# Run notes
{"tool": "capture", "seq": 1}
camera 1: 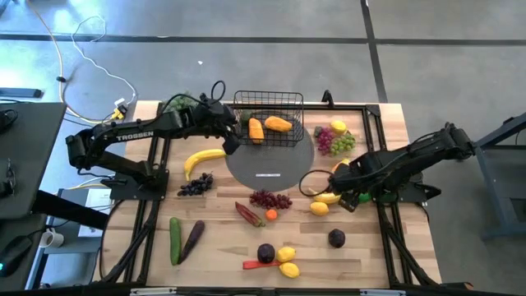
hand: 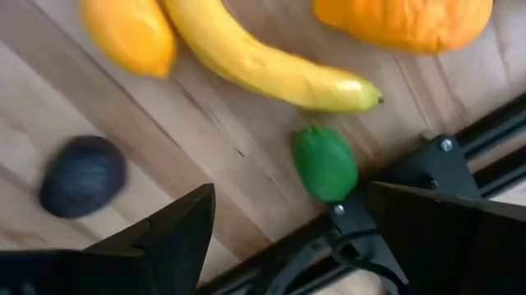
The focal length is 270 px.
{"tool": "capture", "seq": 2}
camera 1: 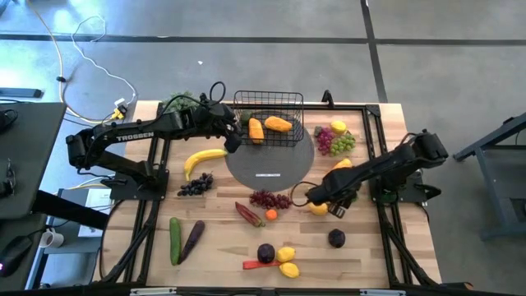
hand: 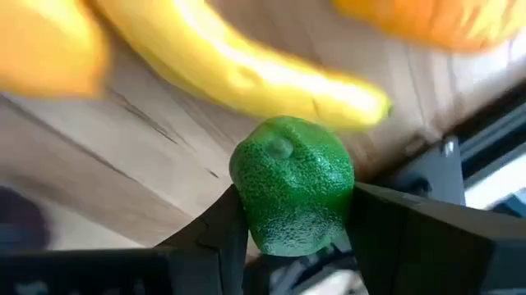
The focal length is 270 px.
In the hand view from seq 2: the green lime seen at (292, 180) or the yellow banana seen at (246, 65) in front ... the green lime
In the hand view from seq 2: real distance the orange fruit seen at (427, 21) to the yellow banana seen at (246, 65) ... 3.2 in
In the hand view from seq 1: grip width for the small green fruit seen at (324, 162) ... 1.8 in
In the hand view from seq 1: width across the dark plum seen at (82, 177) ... 2.9 in
